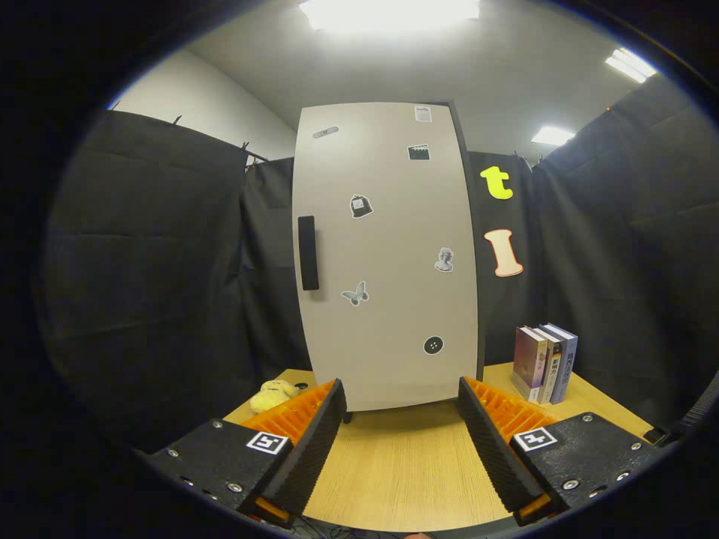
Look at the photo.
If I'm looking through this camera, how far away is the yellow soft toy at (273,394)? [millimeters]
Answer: 601 mm.
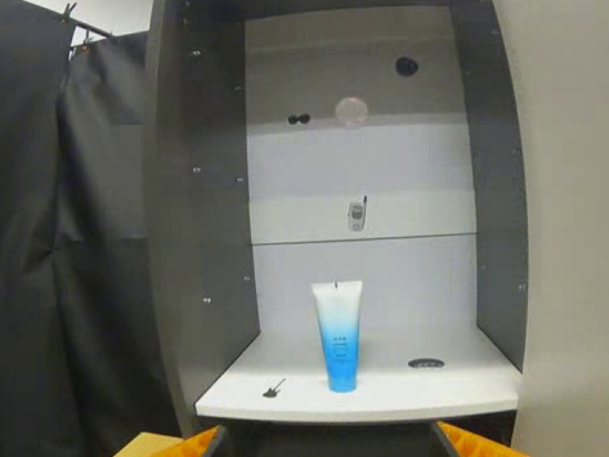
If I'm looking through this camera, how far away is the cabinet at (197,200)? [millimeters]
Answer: 462 mm.
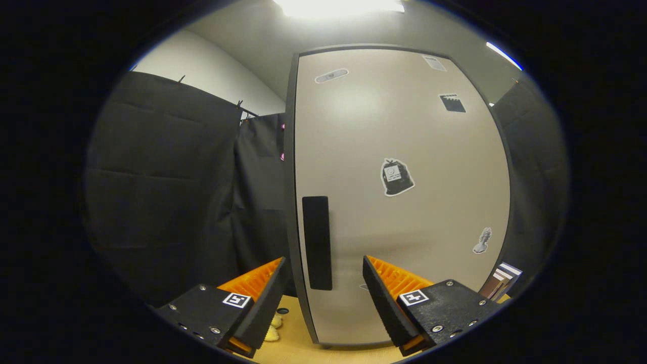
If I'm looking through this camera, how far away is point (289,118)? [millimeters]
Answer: 222 mm.
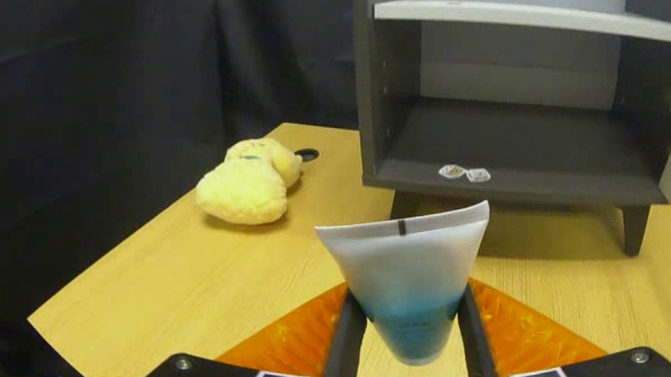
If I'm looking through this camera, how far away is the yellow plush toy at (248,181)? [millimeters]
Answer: 515 mm.
